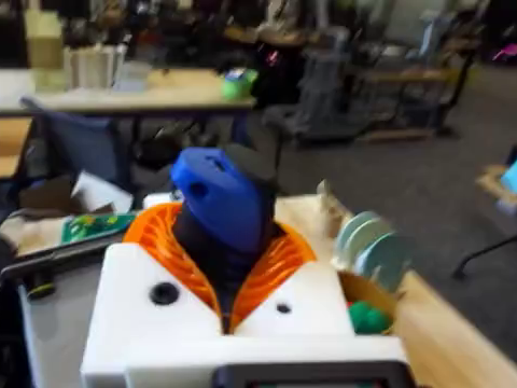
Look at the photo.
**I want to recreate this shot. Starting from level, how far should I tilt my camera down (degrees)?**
Roughly 25°

